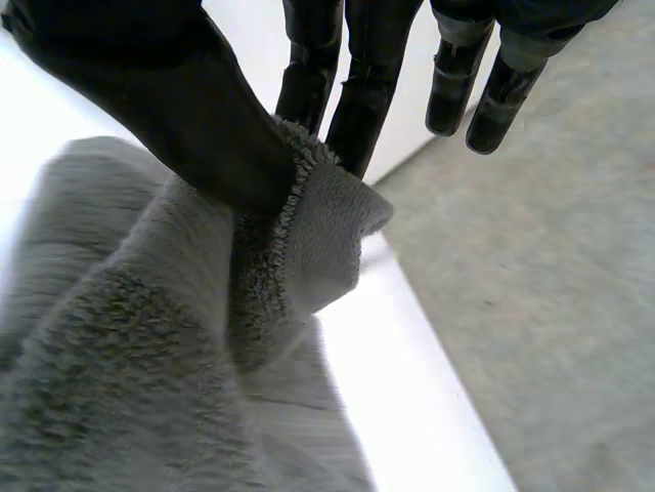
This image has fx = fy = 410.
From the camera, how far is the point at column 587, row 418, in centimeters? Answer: approx. 50.4 centimeters
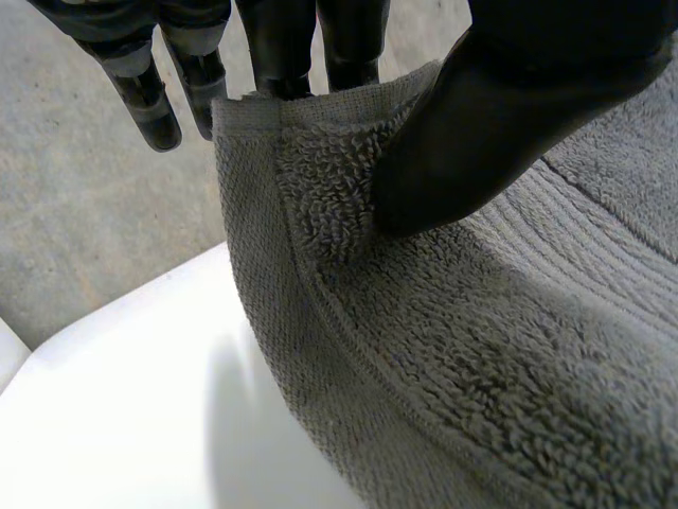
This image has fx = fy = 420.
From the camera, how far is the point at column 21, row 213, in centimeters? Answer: approx. 45.9 centimeters
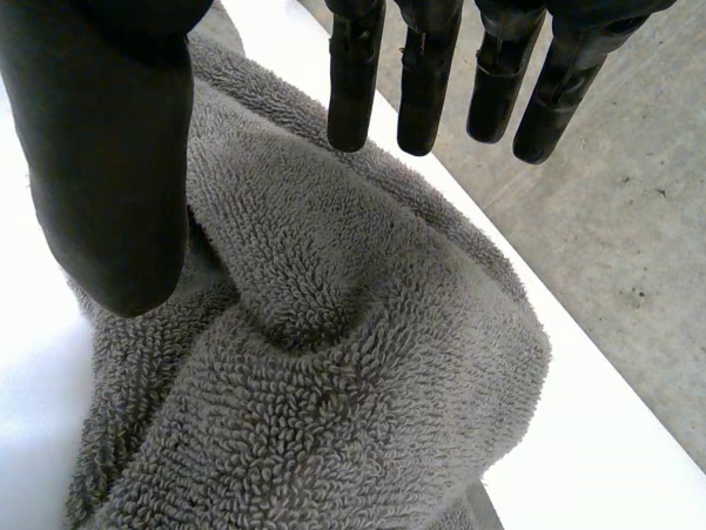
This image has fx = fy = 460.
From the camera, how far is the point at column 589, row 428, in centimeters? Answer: approx. 40.5 centimeters
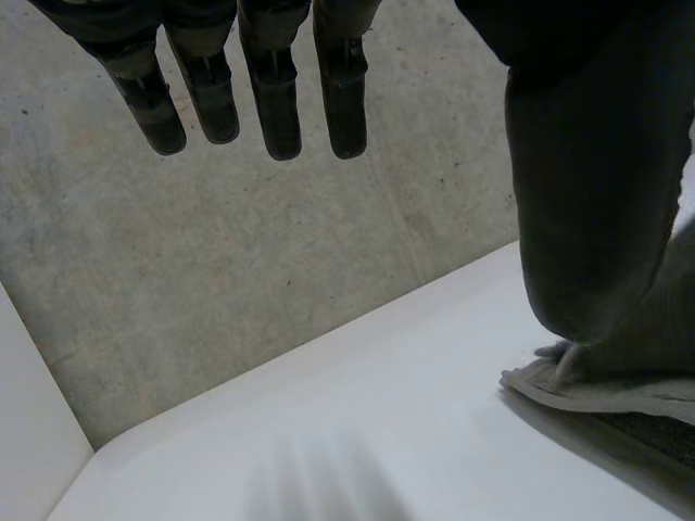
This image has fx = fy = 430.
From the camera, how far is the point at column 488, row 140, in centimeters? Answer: approx. 74.7 centimeters
